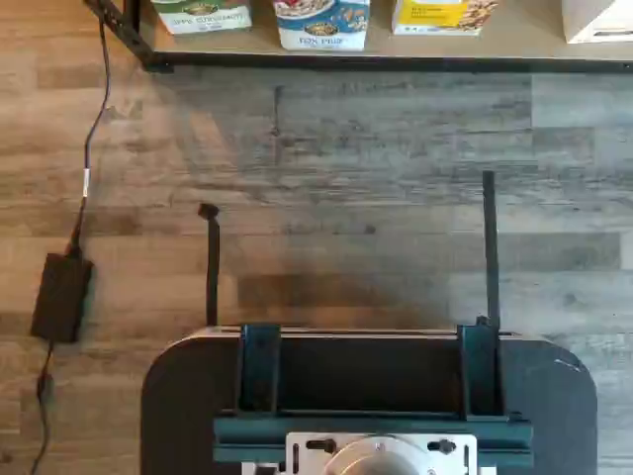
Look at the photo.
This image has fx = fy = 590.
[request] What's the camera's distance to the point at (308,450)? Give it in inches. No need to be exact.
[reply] Close to 22in.
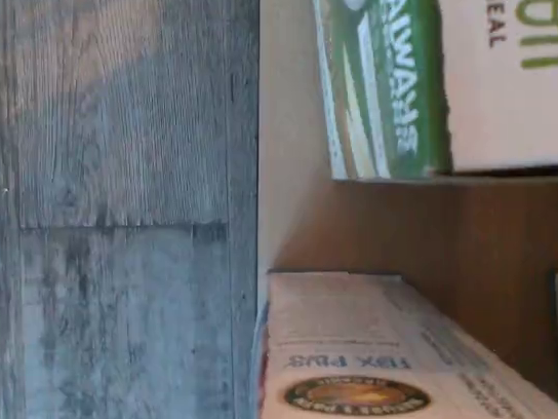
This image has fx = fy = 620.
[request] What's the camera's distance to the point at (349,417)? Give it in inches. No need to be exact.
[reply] Close to 5in.
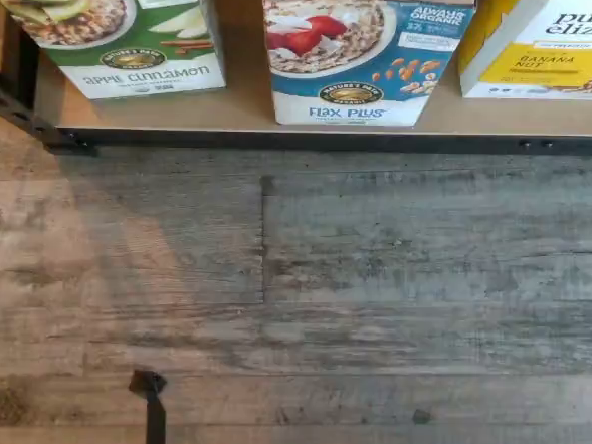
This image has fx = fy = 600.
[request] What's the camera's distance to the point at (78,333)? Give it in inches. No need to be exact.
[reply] Close to 24in.
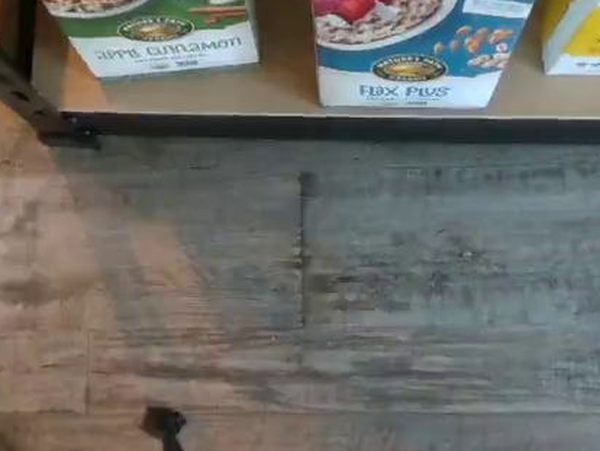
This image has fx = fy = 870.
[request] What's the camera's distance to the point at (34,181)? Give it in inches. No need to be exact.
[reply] Close to 29in.
